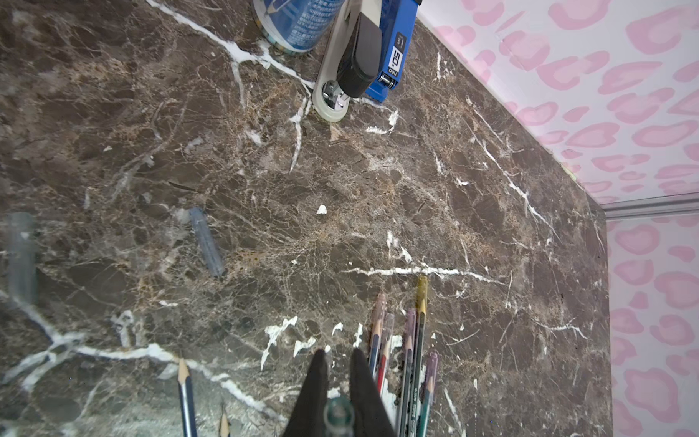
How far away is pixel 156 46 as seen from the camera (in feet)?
0.594

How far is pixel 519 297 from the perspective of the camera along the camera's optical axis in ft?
1.349

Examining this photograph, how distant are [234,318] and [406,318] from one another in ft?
0.578

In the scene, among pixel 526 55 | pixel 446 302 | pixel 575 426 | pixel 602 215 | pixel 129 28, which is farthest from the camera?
pixel 602 215

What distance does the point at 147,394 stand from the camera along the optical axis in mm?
159

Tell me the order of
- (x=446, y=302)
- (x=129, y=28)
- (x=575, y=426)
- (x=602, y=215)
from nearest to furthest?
1. (x=129, y=28)
2. (x=446, y=302)
3. (x=575, y=426)
4. (x=602, y=215)

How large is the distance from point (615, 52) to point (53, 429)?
2.208 ft

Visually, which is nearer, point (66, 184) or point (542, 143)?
point (66, 184)

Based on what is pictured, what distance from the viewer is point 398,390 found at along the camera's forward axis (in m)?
0.266

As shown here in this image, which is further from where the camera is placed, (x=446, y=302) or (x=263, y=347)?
(x=446, y=302)

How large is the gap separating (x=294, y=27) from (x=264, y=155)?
0.101 meters

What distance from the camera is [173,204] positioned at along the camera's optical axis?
17.7 cm

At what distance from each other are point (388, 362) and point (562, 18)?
46.4cm

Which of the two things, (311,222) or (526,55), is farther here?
(526,55)

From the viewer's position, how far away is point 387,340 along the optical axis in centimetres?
26.0

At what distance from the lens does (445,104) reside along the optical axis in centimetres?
36.4

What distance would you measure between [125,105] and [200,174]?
0.203ft

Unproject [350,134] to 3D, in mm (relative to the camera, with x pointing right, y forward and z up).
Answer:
(0, 268, 82)

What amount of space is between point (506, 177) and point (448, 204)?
0.160 m

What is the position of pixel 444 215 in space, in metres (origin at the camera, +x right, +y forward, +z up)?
(0.120, 0.336, 0.004)

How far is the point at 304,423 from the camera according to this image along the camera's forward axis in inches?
2.41

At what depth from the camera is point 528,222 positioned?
45.3 centimetres

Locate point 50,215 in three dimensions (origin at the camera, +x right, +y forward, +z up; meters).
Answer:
(-0.176, 0.143, 0.002)
